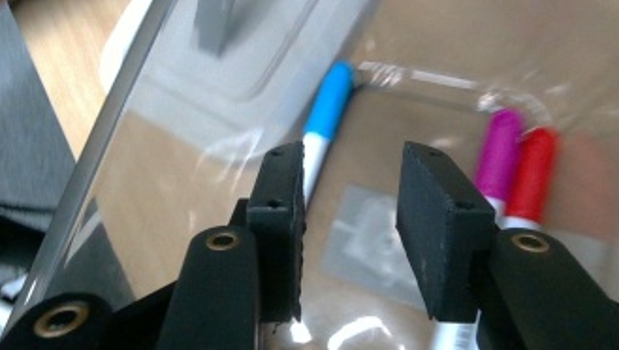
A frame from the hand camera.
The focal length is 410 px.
Given the red marker near (533, 177) and the blue marker near (324, 113), return the one closer to the camera. Answer in a sentence. The red marker is closer.
quick check: the spot at pixel (546, 266) or the spot at pixel (525, 224) closer to cam? Tell me briefly. The spot at pixel (546, 266).
Depth of the magenta marker near (499, 155) from the viewer in centimetres? Tell me briefly. Depth: 19.5cm.
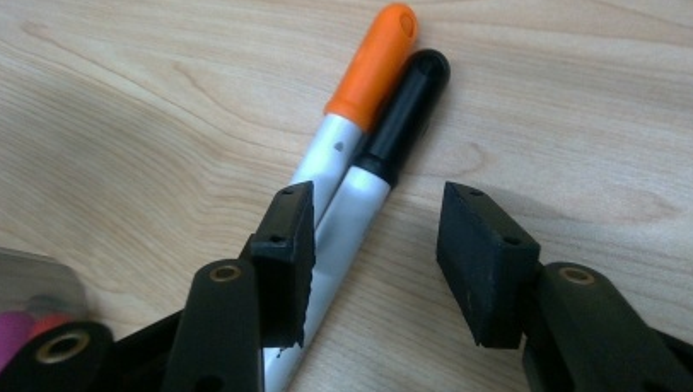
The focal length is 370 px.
Given the black pen near (381, 172) and the spot at pixel (82, 294), return the one closer to the camera. Answer in a sentence. The black pen near (381, 172) is closer.
quick check: the spot at pixel (391, 57) or the spot at pixel (181, 196) closer to cam? Tell me briefly. The spot at pixel (391, 57).
Depth of the spot at pixel (64, 280) from the viewer in centimetres? Tell me briefly. Depth: 14.5cm.
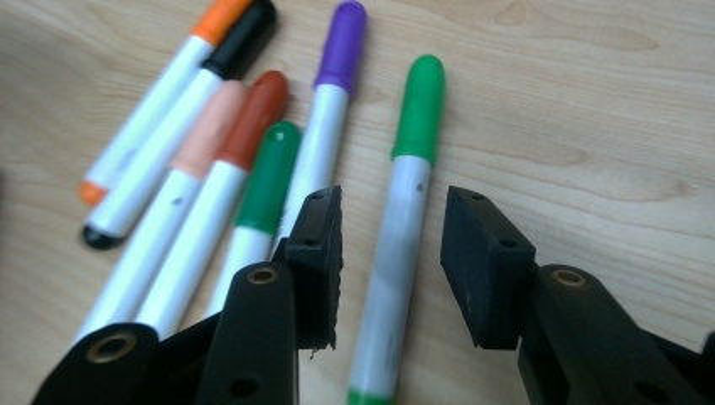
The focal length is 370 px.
Depth of the spot at pixel (152, 291) from the viewer in centimetres? Tell me briefly. Depth: 13.7cm.
